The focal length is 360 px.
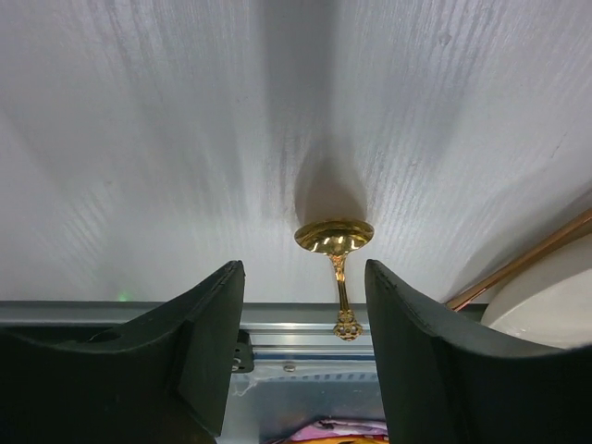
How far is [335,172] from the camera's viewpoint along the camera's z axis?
0.14 metres

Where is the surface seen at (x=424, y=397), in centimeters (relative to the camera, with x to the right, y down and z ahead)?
(2.6, 3.6, 7.4)

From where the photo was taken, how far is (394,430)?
0.327 ft

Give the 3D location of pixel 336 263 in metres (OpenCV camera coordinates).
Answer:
(0.018, 0.021, 0.184)

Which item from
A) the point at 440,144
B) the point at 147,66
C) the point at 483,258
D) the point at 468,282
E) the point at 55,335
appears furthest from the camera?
the point at 55,335

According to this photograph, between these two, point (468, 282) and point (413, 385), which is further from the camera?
point (468, 282)

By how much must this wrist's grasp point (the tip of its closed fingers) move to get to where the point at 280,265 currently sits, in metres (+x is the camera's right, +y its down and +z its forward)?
(-0.012, 0.004, 0.046)

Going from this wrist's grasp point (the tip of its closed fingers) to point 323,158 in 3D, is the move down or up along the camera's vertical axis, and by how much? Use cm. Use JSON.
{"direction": "up", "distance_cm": 4.3}

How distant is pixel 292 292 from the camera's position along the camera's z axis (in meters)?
0.22

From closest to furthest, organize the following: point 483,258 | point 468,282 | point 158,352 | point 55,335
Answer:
point 158,352
point 483,258
point 468,282
point 55,335

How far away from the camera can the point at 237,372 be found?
11.97 inches

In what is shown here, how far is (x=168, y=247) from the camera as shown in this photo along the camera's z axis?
0.18 m

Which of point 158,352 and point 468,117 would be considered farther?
point 468,117

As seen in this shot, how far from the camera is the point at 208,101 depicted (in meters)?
0.12

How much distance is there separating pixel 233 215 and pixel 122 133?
0.184ft

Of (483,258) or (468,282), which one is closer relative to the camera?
(483,258)

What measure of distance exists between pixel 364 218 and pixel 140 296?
0.491 feet

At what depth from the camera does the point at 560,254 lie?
163mm

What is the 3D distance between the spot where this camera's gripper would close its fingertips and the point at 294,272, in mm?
53

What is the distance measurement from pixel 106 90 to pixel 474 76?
0.11m

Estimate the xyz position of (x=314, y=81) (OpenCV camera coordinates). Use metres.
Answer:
(0.004, -0.043, 0.111)

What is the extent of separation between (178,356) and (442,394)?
52 millimetres

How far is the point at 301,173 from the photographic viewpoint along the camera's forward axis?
142mm

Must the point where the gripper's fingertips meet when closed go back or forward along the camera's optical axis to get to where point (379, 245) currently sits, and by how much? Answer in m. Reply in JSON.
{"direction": "forward", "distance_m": 0.032}

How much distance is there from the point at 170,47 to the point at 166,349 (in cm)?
8.2

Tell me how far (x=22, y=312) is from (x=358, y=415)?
0.39 metres

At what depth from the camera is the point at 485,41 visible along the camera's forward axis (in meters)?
0.10
